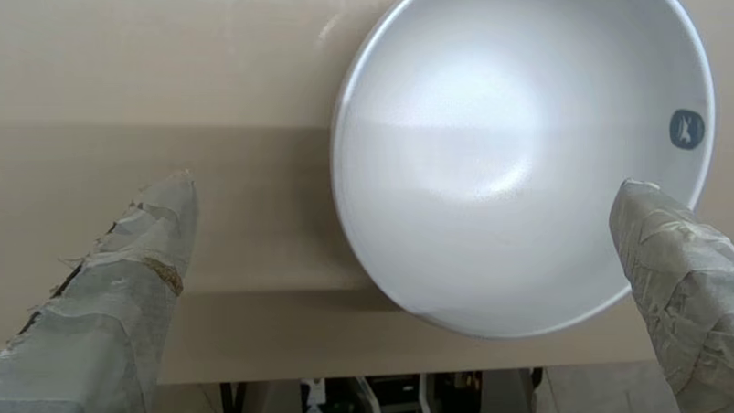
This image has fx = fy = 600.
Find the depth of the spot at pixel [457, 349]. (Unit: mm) 262 millimetres
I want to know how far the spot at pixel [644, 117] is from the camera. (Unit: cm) 19.5 centimetres
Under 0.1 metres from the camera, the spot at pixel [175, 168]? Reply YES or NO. NO
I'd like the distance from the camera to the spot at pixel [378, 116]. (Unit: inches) 8.3 inches
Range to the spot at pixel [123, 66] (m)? 0.204 metres
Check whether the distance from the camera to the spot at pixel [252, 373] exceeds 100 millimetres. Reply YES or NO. YES
